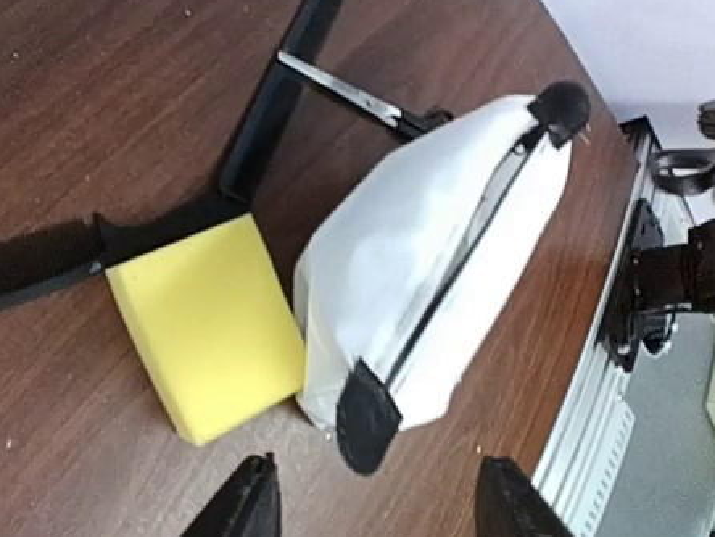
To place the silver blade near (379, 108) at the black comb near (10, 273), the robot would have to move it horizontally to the left in the image.
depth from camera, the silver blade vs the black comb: farther
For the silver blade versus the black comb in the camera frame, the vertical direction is up.
